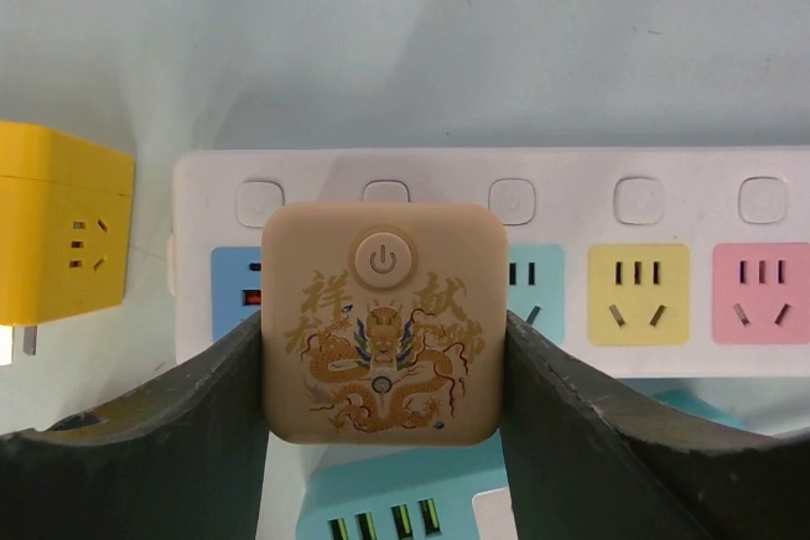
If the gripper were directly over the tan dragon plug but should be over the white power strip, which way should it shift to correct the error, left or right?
right
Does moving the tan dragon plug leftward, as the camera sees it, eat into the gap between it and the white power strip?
no
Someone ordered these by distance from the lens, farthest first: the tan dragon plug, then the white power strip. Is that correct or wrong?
wrong
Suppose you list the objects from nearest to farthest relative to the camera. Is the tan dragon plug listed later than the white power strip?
no
